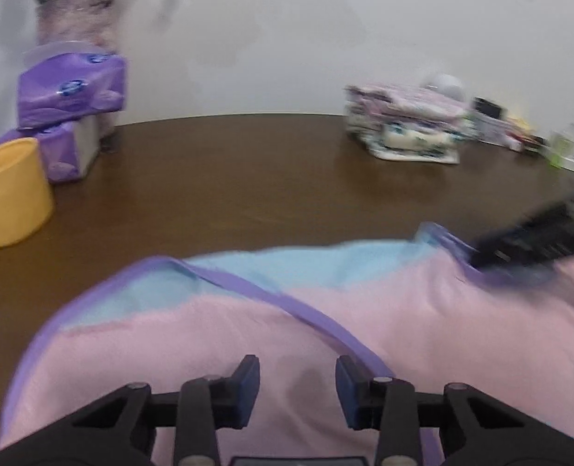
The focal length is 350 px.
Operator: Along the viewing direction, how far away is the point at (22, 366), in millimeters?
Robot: Roughly 159 mm
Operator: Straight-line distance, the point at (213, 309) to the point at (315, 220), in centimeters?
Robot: Roughly 14.2 cm
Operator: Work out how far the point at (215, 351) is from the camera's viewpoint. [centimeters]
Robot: Roughly 19.1 cm
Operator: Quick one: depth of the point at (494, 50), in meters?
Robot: Roughly 0.644 m
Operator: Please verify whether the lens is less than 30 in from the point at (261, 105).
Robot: Yes
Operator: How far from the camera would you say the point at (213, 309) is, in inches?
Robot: Roughly 8.5 in
